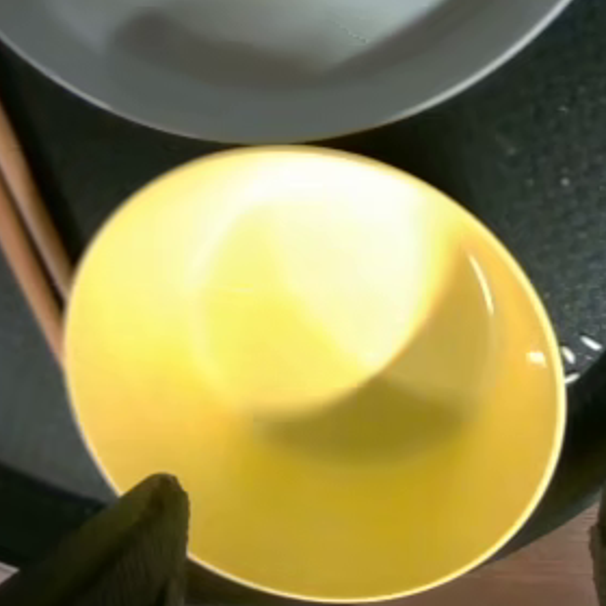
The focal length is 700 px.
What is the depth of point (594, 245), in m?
0.190
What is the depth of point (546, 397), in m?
0.165
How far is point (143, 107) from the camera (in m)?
0.186
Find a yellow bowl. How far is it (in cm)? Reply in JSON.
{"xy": [312, 362], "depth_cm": 21.0}
